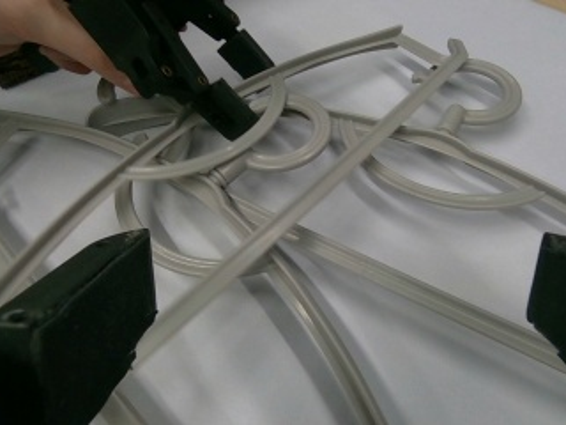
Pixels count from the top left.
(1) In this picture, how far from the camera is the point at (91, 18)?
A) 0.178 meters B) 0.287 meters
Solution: A)
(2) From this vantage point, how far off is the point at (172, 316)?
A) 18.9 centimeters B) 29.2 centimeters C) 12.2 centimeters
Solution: A)
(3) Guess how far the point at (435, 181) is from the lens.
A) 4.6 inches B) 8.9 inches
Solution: B)
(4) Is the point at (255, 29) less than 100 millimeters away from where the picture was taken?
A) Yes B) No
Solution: B)
